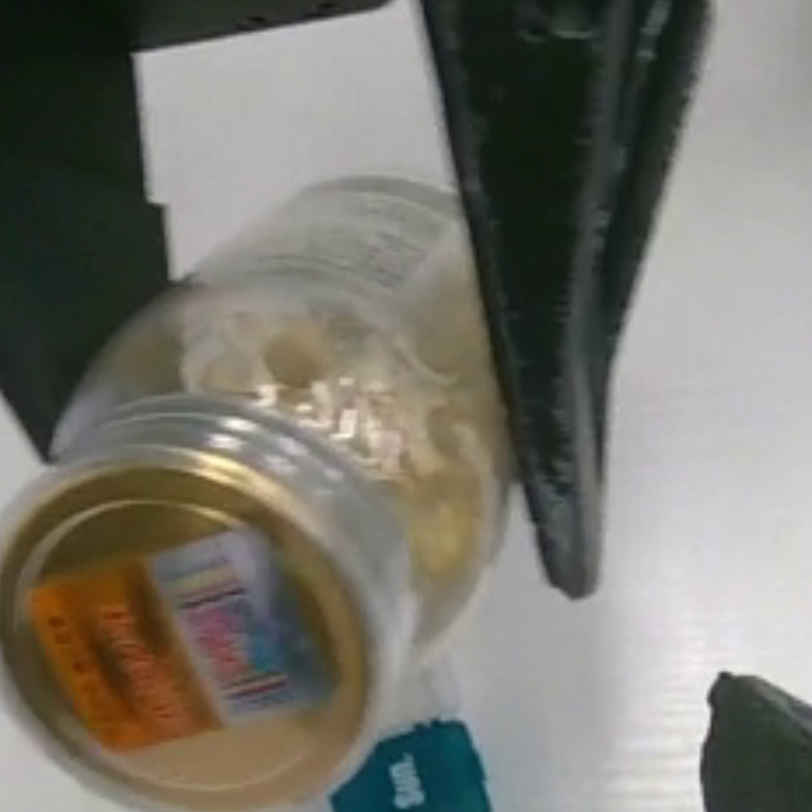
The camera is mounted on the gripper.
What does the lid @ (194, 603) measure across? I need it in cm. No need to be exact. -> 4cm
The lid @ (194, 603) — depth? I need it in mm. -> 121mm
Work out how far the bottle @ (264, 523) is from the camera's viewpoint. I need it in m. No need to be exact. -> 0.12m
